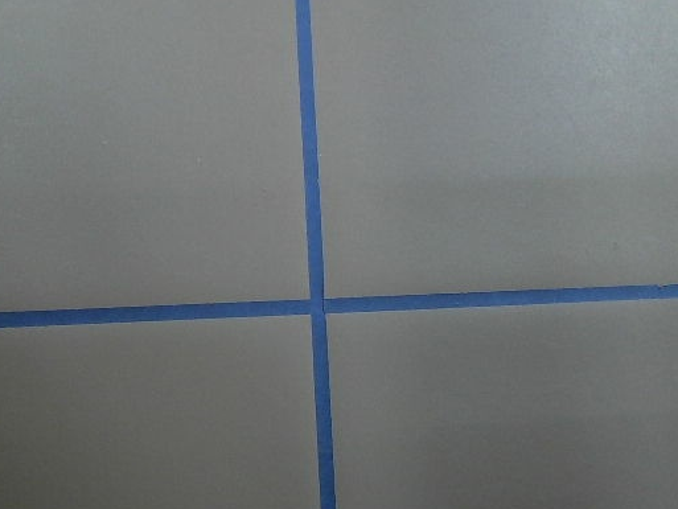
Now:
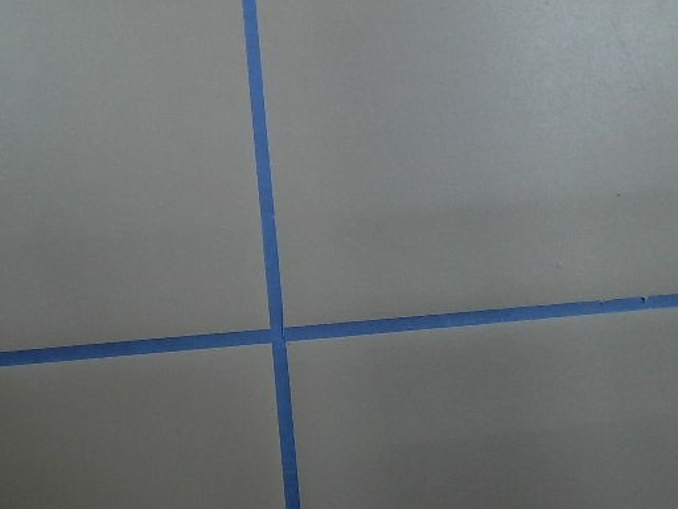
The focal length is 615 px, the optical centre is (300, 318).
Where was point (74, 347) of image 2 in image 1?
[101, 309]
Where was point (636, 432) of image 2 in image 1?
out of view
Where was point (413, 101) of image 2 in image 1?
[470, 62]
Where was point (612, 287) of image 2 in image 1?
[672, 271]
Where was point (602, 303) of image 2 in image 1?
[660, 287]
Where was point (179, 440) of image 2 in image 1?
[209, 413]
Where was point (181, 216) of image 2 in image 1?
[219, 175]
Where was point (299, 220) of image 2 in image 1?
[344, 184]
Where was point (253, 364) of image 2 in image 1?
[290, 336]
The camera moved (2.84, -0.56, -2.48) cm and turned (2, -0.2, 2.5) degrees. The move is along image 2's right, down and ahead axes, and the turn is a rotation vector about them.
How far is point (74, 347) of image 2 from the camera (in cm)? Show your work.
Match in image 1: (101, 309)
Lens distortion: small
Without the rotation = (101, 309) rotated by (-2, 0.2, -2.5) degrees = (104, 339)
Parallax in x = 104 - 74 = 30 px
Pixels from centre = 104 - 300 = -196 px
Depth = (focal length * move right - pixels from centre * move ahead) / parallax = (615 * 2.84 - (-196) * (-2.48)) / 30 = (1746.6 - 486.08) / 30 = 1260.52 / 30 = 42.0 cm
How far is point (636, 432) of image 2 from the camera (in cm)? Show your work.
Match in image 1: out of view, so can't triangulate
Estimated depth ~ 43.2 cm
